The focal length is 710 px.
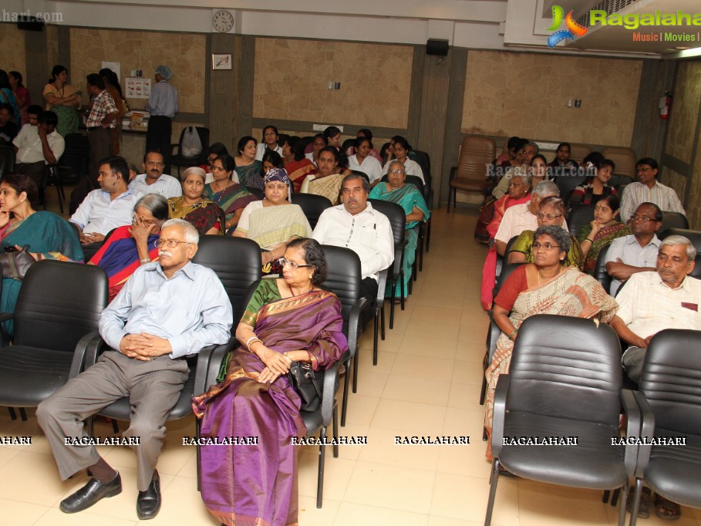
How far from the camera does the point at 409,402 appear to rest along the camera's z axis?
4.08m

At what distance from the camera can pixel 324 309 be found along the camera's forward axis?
325 cm

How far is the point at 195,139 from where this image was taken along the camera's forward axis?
29.6ft

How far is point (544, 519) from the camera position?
307 cm

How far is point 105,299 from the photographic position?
3.33m

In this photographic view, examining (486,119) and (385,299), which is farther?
(486,119)

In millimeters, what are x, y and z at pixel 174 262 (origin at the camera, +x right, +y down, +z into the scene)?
(-823, -2, 3324)

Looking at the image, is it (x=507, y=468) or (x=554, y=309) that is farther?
(x=554, y=309)

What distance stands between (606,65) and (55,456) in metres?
8.67

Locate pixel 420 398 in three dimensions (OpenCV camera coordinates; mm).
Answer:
(405, 782, 4134)

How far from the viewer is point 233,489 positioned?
277 cm

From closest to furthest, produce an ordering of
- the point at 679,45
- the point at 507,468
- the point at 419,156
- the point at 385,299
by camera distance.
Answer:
the point at 507,468 < the point at 385,299 < the point at 679,45 < the point at 419,156

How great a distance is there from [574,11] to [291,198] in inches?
164

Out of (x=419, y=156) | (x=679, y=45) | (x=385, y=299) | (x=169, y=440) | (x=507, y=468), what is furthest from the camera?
(x=419, y=156)

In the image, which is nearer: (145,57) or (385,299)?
(385,299)

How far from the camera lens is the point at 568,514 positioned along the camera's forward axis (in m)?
3.11

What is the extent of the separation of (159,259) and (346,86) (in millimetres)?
7079

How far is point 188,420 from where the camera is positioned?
12.3 feet

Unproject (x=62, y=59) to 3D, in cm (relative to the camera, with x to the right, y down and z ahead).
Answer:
(-423, -300, 1041)

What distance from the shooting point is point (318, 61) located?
9.93 meters

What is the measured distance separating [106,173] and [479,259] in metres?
3.96

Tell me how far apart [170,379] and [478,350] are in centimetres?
248

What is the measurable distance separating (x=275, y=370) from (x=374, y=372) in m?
1.54
